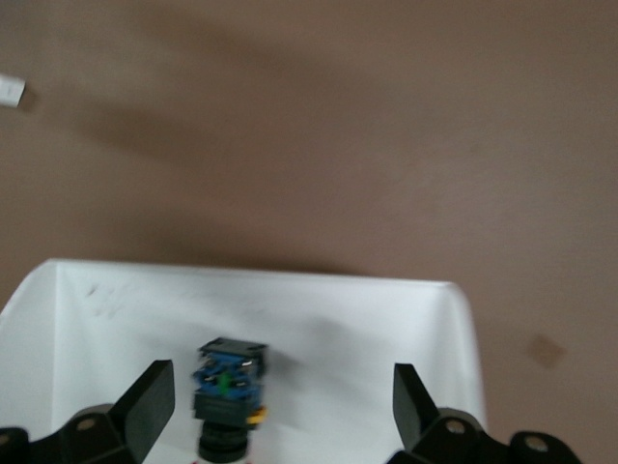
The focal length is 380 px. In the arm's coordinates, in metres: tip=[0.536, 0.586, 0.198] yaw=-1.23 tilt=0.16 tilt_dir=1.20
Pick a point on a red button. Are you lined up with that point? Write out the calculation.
Red button: pixel (230, 388)
Spot straight below the gripper: (308, 325)
Error right in the picture ≈ -0.045 m
Error up in the picture ≈ -0.033 m
Picture right, in the arm's axes = (cos(yaw), sin(yaw)) = (cos(-1.23), sin(-1.23)) = (0.334, -0.942)
Picture up, in the arm's axes = (-sin(yaw), cos(yaw)) = (0.942, 0.334)
Move = error right · picture right + error up · picture up = -0.045 · (0.334, -0.942) + (-0.033) · (0.942, 0.334) = (-0.046, 0.031) m
Goal = tip + move = (0.536, 0.586) + (-0.046, 0.031) = (0.490, 0.617) m
Distance to move = √((-0.046)² + 0.031²) = 0.055 m
Lined up (within 0.02 m)? 0.055 ≥ 0.02, so no
